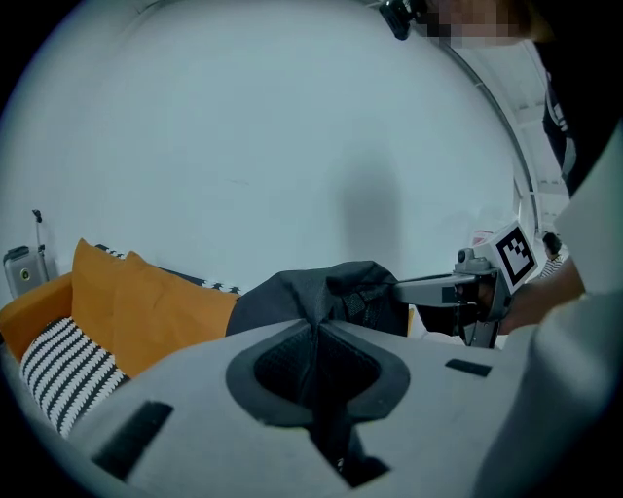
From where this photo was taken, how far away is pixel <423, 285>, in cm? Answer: 13.9 cm.
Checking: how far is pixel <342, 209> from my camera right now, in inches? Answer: 20.0 in.
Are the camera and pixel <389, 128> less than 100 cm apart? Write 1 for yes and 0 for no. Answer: 1
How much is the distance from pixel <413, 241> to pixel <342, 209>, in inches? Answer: 15.0 in.
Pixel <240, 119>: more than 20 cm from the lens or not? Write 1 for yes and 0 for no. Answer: 1
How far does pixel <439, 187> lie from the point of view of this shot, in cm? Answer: 56.2 cm.
